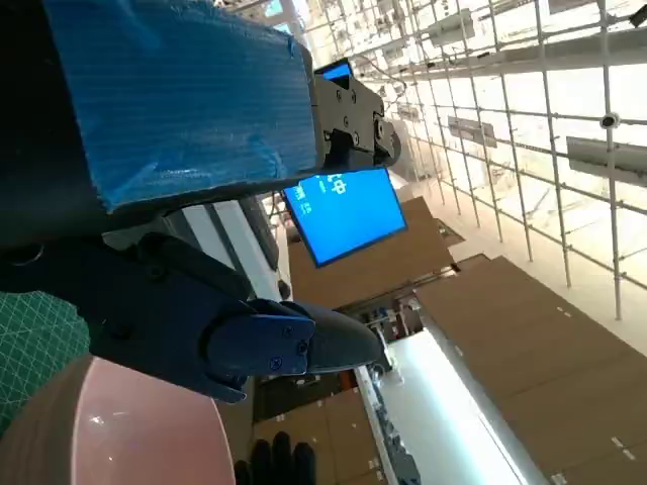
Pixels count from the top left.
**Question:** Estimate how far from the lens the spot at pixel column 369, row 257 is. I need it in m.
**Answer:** about 3.164 m

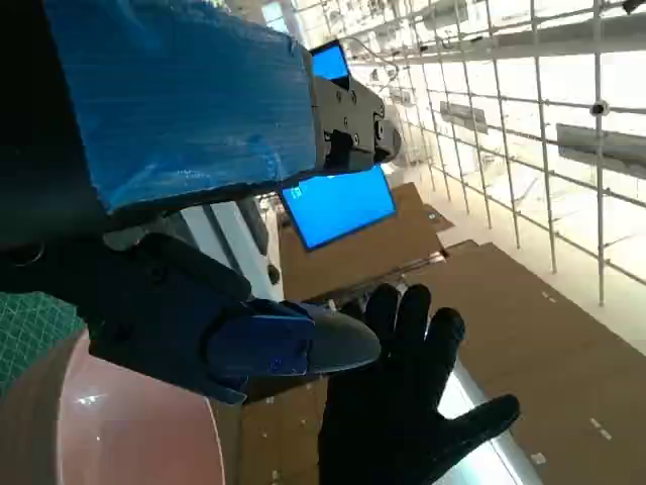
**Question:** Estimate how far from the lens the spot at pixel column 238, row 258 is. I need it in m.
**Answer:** about 1.127 m

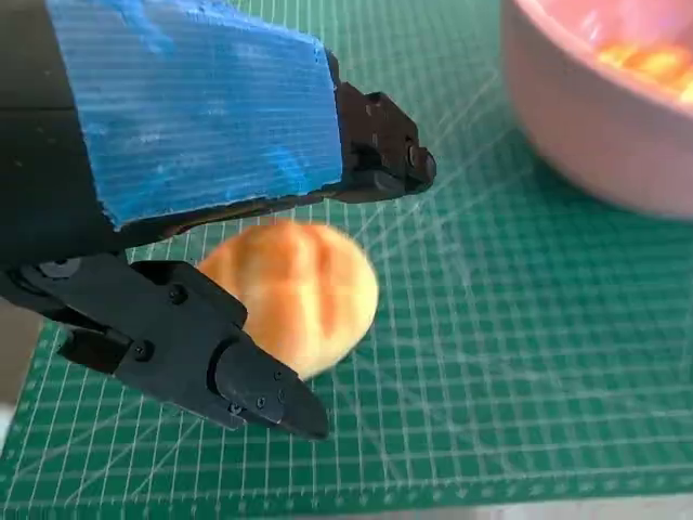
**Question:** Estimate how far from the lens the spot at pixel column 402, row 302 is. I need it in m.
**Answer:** about 0.204 m

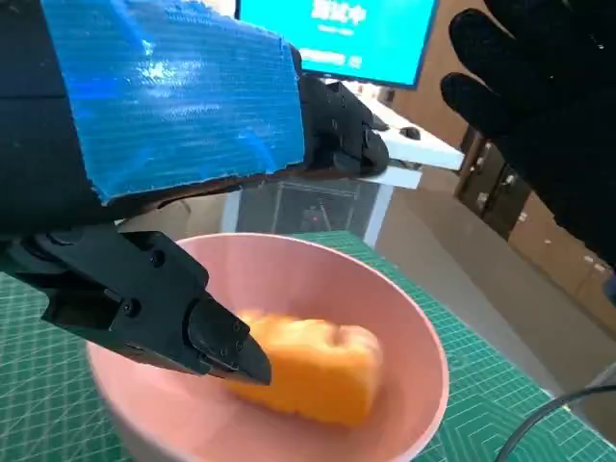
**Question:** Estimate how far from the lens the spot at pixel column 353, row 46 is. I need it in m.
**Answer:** about 1.098 m

